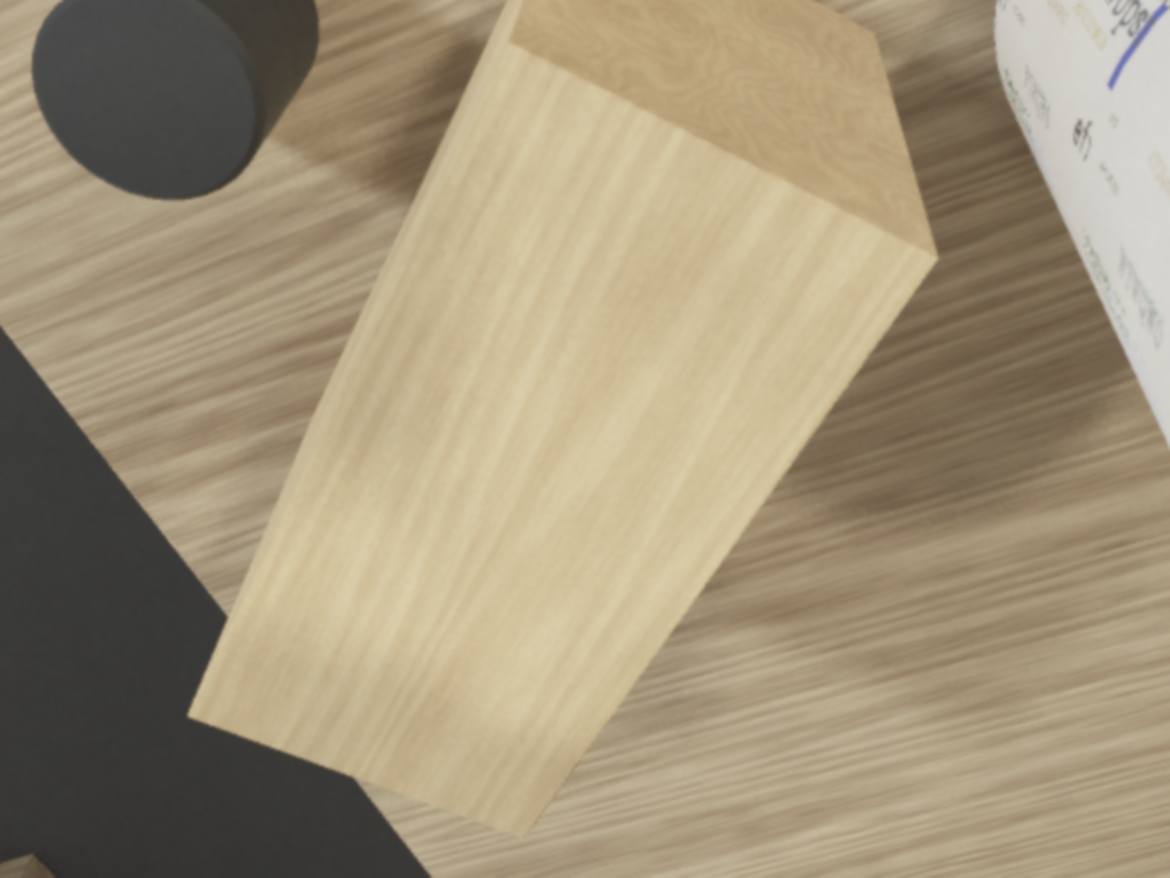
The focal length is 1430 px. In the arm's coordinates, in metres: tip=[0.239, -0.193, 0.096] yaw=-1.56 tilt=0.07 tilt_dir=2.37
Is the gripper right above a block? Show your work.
Block: at (574, 372)
Where the gripper would land: (656, 342)
Offset right in the picture: about -0.010 m
Offset up in the picture: about -0.004 m
Picture right, in the arm's axes = (cos(yaw), sin(yaw)) = (cos(-1.56), sin(-1.56)) = (0.011, -1.000)
Picture up, in the arm's axes = (-sin(yaw), cos(yaw)) = (1.000, 0.011)
Move = offset right * picture right + offset up * picture up = -0.010 * (0.011, -1.000) + (-0.004) * (1.000, 0.011) = (-0.004, 0.010) m
Goal = tip + move = (0.239, -0.193) + (-0.004, 0.010) = (0.235, -0.183) m
Distance to move = sqrt((-0.004)^2 + 0.010^2) = 0.011 m
Lined up (within 0.02 m)? 0.011 < 0.02, so yes
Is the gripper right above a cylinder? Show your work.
Cylinder: at (176, 60)
Where the gripper would land: (656, 342)
Offset right in the picture: about -0.067 m
Offset up in the picture: about 0.018 m
Picture right, in the arm's axes = (cos(yaw), sin(yaw)) = (cos(-1.56), sin(-1.56)) = (0.011, -1.000)
Picture up, in the arm's axes = (-sin(yaw), cos(yaw)) = (1.000, 0.011)
Move = offset right * picture right + offset up * picture up = -0.067 * (0.011, -1.000) + 0.018 * (1.000, 0.011) = (0.017, 0.067) m
Goal = tip + move = (0.239, -0.193) + (0.017, 0.067) = (0.256, -0.126) m
Distance to move = sqrt(0.017^2 + 0.067^2) = 0.069 m
Lined up (within 0.02 m)? 0.069 >= 0.02, so no
